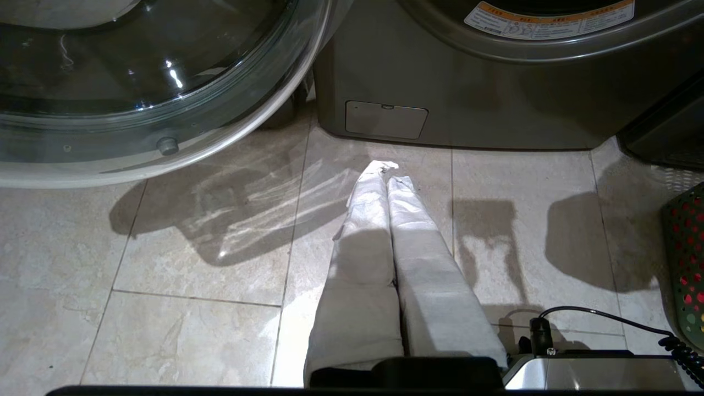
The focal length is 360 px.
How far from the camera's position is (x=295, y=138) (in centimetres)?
83.6

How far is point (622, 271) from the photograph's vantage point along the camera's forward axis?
743 mm

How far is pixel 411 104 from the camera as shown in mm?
688

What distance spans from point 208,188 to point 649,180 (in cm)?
101.3

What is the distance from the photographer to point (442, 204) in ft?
2.584

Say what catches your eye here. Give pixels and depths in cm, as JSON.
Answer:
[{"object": "laundry basket", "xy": [685, 264], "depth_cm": 69.6}]

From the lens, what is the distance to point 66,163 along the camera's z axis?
0.287 metres

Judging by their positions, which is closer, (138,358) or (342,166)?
(138,358)

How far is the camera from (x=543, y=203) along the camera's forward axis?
0.797m

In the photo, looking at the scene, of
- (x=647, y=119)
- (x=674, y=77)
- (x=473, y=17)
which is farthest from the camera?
(x=647, y=119)

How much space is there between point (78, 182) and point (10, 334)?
24.36 inches

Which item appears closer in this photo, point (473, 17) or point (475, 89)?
point (473, 17)

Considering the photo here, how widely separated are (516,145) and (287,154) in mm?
525

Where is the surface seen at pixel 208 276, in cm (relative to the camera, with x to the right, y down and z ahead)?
(-29.3, 14.6, 70.7)

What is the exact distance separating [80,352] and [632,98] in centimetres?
113.3

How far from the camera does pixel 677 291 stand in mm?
707

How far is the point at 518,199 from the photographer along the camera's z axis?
0.799 metres

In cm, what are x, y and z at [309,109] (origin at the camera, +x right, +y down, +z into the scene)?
(-11.0, -22.6, 86.1)
